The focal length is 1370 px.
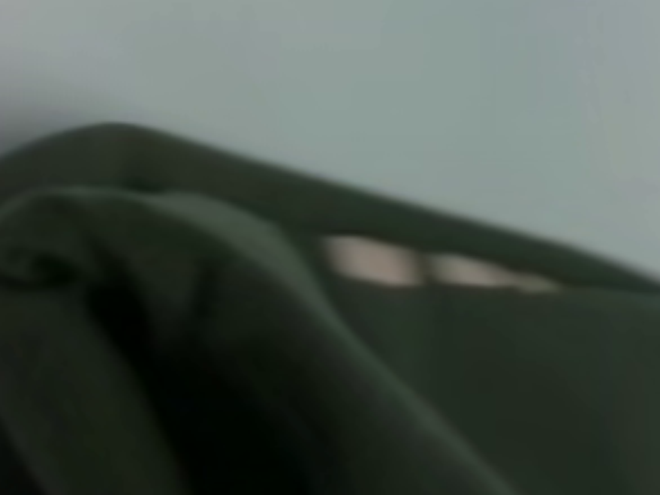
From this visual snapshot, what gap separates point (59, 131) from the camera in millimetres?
320

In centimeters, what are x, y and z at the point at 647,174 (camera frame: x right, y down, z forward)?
(12.2, -2.9, 53.5)

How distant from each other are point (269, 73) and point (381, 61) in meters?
0.053

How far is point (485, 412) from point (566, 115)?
132 mm

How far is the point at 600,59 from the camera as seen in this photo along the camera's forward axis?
0.524 meters

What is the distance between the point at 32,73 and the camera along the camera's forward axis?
0.319m

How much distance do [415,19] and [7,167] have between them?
0.585 feet

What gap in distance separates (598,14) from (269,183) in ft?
0.696

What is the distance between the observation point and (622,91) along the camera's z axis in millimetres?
532

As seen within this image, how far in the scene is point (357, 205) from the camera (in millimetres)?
397

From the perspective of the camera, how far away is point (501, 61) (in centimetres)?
47.2

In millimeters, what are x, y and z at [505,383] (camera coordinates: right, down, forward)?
(53, 41, 427)

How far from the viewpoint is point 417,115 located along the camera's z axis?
1.412 ft

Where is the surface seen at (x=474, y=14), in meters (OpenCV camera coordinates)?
(0.049, -0.079, 0.464)

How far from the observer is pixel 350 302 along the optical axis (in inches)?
15.13

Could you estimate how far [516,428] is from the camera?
0.426 metres
